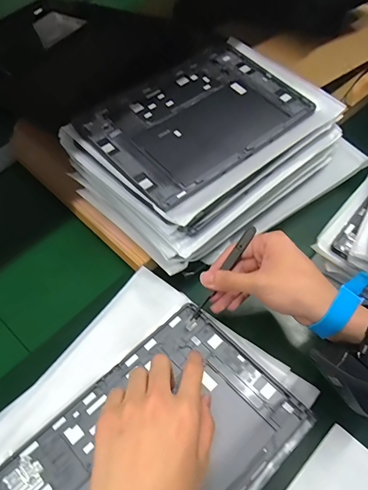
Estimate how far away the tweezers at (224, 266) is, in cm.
37.7
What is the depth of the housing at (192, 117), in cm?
44.2
